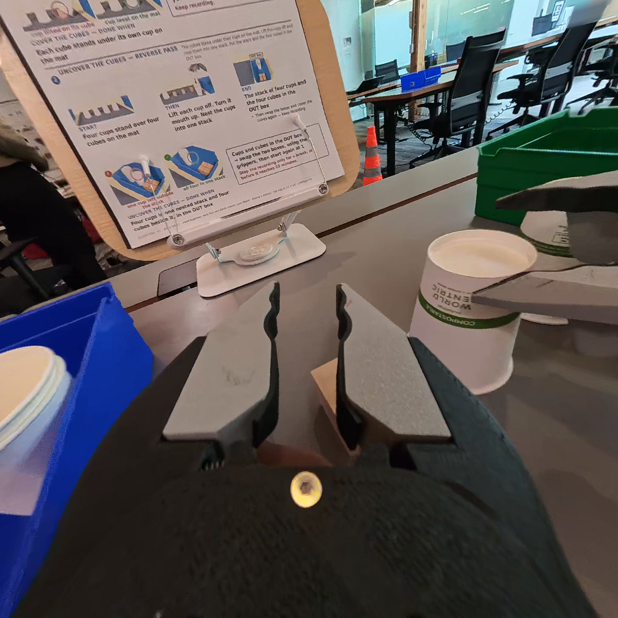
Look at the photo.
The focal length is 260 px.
- Check which of point 490,185 and point 564,374 is farther from the camera.
- point 490,185
- Check which of point 459,69 and point 92,20 is farther from the camera.
- point 459,69
- Check which of point 105,347 and point 330,494 is farther from the camera.
- point 105,347
- depth of point 563,295
I need it in mm.
- 116mm
- How far from point 490,185 is point 92,20? I need it in mm.
- 505mm
- Kindly provide the distance between point 459,69 and point 105,347. I need it in mm.
- 3145mm
